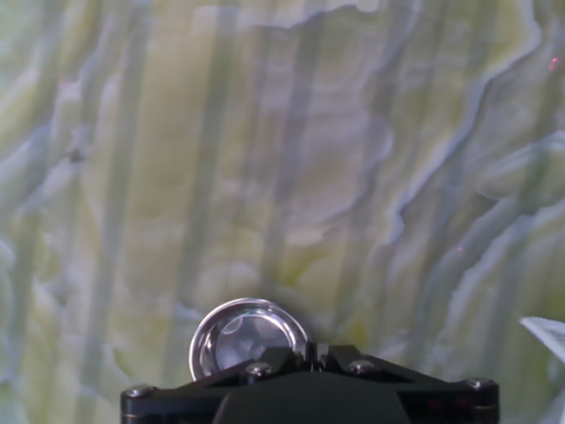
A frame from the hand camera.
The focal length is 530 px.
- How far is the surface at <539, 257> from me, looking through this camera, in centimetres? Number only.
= 26.0
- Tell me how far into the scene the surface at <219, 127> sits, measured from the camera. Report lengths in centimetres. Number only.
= 26.0
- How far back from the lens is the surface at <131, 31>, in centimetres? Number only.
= 25.6
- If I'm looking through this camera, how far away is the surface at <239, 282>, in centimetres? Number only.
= 27.0
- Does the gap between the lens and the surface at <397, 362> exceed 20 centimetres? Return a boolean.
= True
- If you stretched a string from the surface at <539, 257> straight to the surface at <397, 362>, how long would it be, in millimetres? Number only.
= 89
